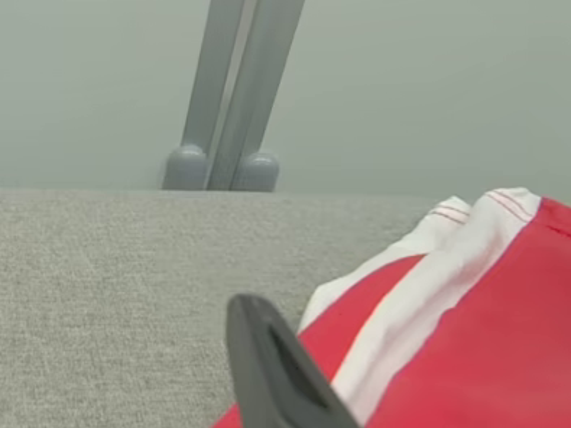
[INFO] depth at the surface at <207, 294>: 11.3 inches.
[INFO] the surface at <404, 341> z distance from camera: 9.9 inches.
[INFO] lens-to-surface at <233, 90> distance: 26.5 inches.
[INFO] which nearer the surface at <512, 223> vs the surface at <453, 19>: The surface at <512, 223>.
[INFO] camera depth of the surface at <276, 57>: 26.1 inches.
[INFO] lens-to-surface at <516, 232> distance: 14.2 inches.
